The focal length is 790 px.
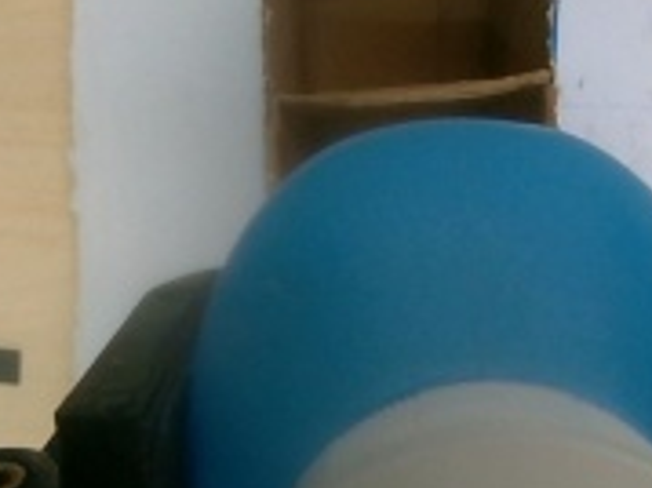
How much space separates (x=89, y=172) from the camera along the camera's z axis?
46.2 centimetres

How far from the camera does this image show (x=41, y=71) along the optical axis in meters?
0.466

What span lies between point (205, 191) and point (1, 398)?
7.23 inches

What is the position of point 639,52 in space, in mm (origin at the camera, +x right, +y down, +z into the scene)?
(166, -101, 414)

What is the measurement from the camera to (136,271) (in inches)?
18.25

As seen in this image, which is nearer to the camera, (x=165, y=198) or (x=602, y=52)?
(x=602, y=52)

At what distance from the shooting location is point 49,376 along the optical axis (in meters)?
0.485

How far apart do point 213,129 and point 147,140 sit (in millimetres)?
38

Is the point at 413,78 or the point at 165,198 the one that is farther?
the point at 165,198

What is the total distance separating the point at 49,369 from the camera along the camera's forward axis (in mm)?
484

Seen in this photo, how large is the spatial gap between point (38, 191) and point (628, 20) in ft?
1.130

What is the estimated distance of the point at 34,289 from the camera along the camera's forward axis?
0.481 m

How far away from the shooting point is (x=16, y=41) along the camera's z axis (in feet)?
1.529

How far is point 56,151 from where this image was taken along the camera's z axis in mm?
470

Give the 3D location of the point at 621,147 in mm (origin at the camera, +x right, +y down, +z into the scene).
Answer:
(158, -51, 418)

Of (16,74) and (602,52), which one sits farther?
(16,74)

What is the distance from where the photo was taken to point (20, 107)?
47.0 cm

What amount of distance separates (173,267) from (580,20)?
262 millimetres

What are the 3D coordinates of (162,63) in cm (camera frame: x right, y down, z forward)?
(-9.1, -10.0, 45.0)

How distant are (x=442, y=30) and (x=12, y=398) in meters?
0.334

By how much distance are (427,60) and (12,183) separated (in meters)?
0.252
